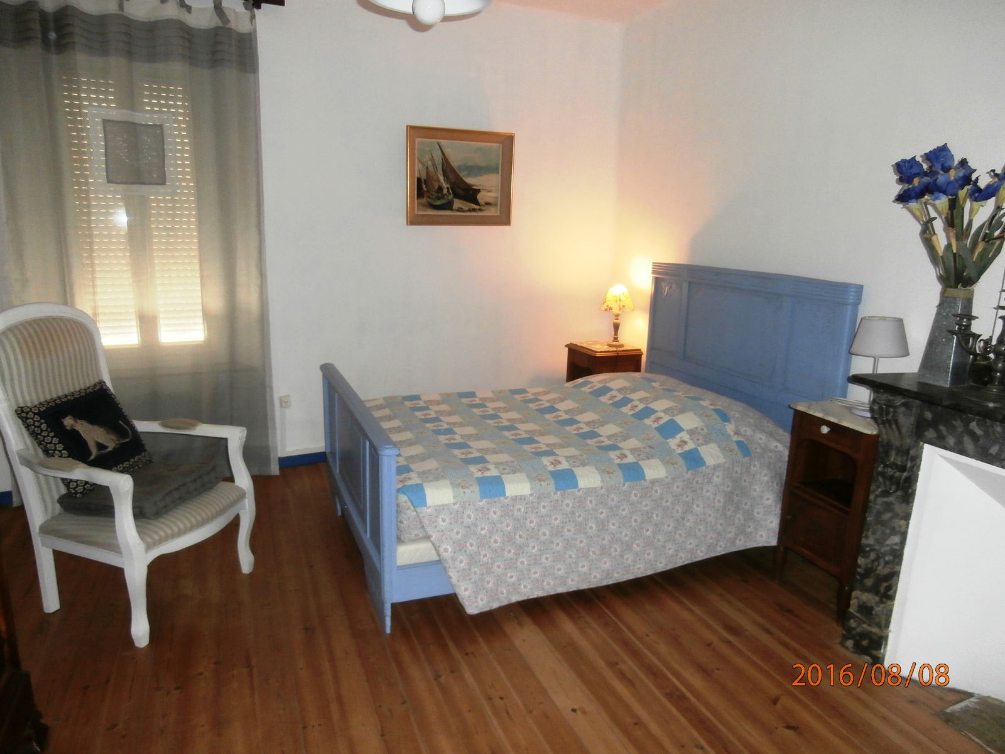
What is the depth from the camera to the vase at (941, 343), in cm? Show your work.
Opposite edges: (954, 288), (941, 385)
Real size parallel to the image plane ≈ 32.5 cm
Size in the image = √((954 − 941)² + (385 − 288)²) = 98 px
Focal length ≈ 700 px
Depth = focal length × real size ÷ size in the image = 700 × 32.5 ÷ 98 = 232.1 cm
